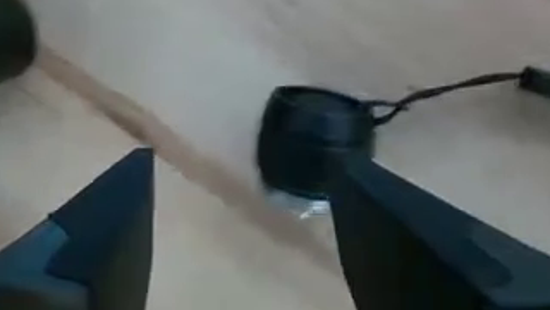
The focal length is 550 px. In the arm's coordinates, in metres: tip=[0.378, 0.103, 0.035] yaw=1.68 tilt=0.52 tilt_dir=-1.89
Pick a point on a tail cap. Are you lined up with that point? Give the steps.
Tail cap: pixel (308, 148)
Where the gripper would land: (313, 129)
Gap right in the image ≈ -0.001 m
Gap up in the image ≈ -0.005 m
Image right, in the arm's axes = (cos(yaw), sin(yaw)) = (cos(1.68), sin(1.68)) = (-0.109, 0.994)
Image up, in the arm's axes = (-sin(yaw), cos(yaw)) = (-0.994, -0.109)
Move = gap right · image right + gap up · image up = -0.001 · (-0.109, 0.994) + (-0.005) · (-0.994, -0.109) = (0.005, 0.000) m
Goal = tip + move = (0.378, 0.103) + (0.005, 0.000) = (0.383, 0.103) m
Length of the move = √(0.005² + 0.000²) = 0.005 m
Lined up (within 0.02 m)? 0.005 < 0.02, so yes
